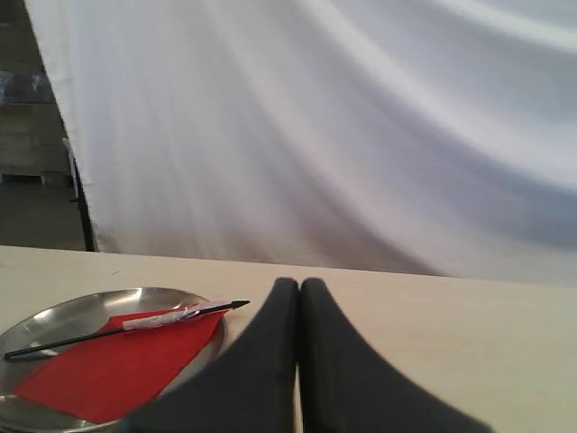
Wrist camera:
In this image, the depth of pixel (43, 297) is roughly 26.3 in.
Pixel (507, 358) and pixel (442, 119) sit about 21.4 in from each other.
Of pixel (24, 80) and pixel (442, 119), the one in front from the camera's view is pixel (442, 119).
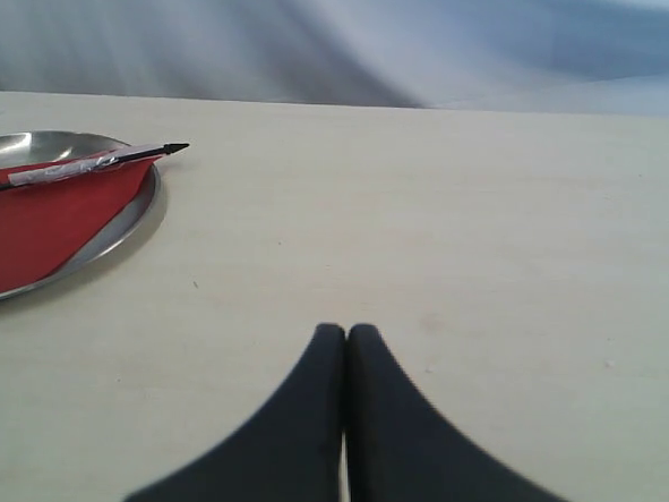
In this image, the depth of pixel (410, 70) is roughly 39.2 in.
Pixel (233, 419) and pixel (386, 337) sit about 4.5 in from each other.
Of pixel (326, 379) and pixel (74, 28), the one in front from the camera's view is pixel (326, 379).
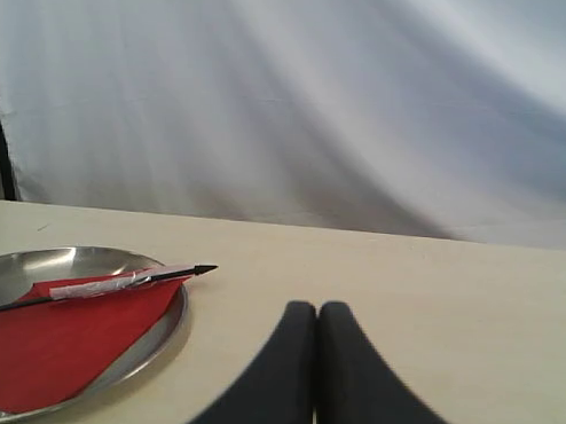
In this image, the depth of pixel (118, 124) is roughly 47.0 in.
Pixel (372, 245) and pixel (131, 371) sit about 14.3 in from each other.
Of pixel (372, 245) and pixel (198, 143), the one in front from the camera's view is pixel (372, 245).
